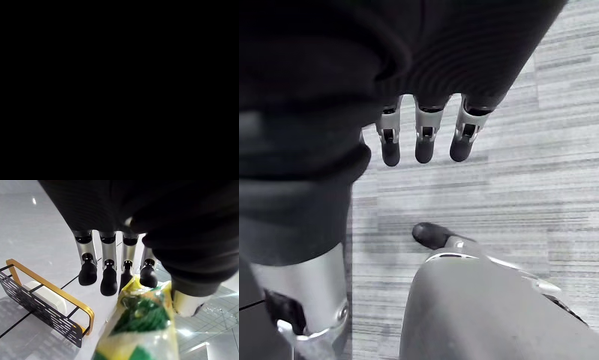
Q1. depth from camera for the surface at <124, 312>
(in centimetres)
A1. About 7.9 cm from the camera.

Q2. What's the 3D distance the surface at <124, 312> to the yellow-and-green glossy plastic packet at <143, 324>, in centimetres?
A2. Just about 1.7 cm.

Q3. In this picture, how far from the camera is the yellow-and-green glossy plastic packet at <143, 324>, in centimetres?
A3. Looks like 6.7 cm.

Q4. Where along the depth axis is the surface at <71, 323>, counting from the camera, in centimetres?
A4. Looks like 23.4 cm.

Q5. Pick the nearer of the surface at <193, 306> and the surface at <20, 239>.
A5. The closer one is the surface at <193, 306>.

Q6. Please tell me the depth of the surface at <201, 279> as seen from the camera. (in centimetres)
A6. Roughly 6.3 cm from the viewpoint.

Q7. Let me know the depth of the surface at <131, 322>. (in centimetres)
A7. 7.0 cm.

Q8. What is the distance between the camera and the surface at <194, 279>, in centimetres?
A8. It's 6.4 cm away.

